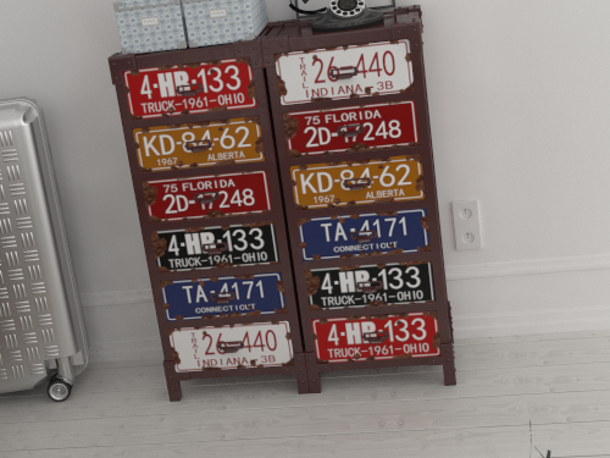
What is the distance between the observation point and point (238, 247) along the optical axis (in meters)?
2.73

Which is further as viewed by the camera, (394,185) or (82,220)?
(82,220)

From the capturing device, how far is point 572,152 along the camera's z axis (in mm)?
2847

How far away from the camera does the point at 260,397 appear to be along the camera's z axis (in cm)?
286

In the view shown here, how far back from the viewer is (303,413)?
2.75 meters

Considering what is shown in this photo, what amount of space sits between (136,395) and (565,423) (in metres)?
1.13

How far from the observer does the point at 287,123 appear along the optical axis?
2.61 meters

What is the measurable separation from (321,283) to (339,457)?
439 millimetres

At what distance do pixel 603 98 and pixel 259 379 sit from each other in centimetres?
117

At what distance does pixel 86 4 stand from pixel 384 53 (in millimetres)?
857

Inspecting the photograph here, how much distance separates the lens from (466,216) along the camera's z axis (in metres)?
2.94

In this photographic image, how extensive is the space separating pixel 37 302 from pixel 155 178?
501mm

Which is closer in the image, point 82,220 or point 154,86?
point 154,86

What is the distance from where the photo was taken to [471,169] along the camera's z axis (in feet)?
9.49

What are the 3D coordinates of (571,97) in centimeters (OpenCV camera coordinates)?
(69, -34, 280)

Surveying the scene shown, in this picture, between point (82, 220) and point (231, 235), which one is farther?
point (82, 220)

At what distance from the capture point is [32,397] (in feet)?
9.92

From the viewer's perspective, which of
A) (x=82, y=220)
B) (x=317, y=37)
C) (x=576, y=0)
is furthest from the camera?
(x=82, y=220)

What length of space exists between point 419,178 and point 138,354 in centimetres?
106

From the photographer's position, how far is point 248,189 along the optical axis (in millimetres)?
2677

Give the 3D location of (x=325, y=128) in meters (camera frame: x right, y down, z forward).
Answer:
(0.05, -0.24, 2.60)

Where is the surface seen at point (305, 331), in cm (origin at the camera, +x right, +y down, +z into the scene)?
(0, 26, 279)

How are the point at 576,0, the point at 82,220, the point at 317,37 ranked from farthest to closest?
the point at 82,220 → the point at 576,0 → the point at 317,37
